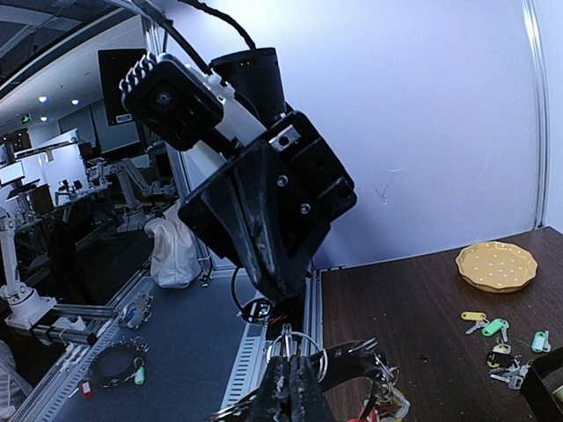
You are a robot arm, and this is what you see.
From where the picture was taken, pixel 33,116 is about 3.48 m away.
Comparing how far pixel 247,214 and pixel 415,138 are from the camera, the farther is pixel 415,138.
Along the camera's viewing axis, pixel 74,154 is 3.43 m out.
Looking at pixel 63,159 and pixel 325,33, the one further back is pixel 63,159.
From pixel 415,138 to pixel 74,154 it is 4.32 m.
